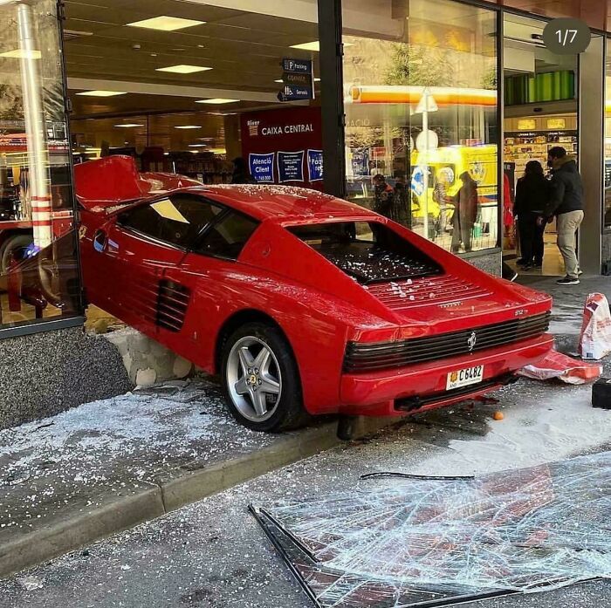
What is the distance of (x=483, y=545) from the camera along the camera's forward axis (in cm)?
373

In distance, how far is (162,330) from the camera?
5848 mm

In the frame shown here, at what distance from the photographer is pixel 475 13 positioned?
10.1m

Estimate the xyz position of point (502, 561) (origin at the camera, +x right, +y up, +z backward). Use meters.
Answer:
(0.90, -1.18, -3.58)

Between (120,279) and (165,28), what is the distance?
20.9 feet

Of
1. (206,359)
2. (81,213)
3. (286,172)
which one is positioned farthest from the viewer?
(286,172)

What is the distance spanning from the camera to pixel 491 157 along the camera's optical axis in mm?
10539

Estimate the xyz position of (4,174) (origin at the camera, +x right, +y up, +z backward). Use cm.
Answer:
(-216, 94, -563)

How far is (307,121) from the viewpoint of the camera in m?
18.7

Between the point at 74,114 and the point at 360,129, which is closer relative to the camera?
the point at 360,129

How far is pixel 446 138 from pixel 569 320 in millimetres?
2843

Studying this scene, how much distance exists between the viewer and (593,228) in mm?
12719

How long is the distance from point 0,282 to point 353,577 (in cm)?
345

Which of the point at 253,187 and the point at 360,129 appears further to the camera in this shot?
the point at 360,129

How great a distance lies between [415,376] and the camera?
459cm

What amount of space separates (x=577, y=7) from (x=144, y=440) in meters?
8.94

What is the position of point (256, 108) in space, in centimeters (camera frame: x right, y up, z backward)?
(-131, 518, -2072)

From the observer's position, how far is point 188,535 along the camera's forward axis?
3996 millimetres

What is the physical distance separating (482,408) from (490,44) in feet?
20.0

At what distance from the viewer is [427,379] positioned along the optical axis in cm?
466

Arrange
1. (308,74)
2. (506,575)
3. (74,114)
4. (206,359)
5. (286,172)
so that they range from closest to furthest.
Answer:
(506,575)
(206,359)
(308,74)
(286,172)
(74,114)

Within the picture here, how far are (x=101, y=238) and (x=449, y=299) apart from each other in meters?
3.04

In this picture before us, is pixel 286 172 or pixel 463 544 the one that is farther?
pixel 286 172
